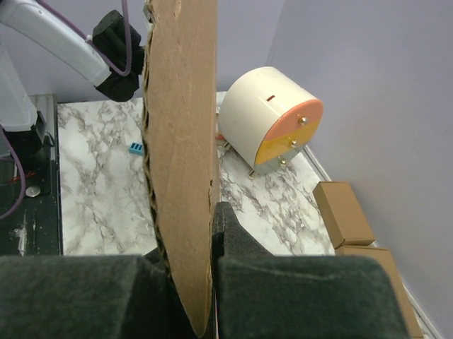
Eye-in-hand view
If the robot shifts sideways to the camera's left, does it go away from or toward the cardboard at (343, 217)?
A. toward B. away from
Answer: B
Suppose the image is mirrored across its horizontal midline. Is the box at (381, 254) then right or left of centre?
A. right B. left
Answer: A
